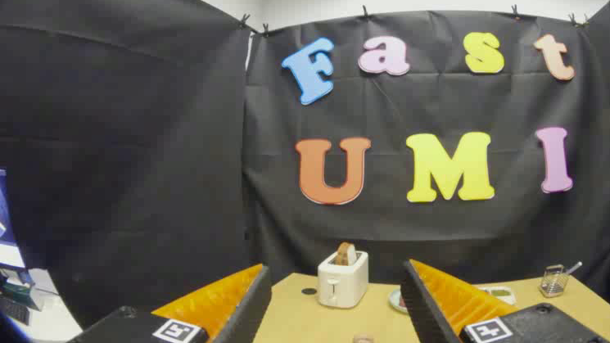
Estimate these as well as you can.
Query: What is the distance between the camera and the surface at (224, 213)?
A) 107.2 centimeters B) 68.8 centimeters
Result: A
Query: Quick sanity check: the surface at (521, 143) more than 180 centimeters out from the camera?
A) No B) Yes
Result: A
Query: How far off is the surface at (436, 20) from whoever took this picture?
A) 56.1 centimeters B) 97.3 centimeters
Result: B
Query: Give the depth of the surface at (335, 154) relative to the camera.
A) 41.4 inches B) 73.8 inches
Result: A
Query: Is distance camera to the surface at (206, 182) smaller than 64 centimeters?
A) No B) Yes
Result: A
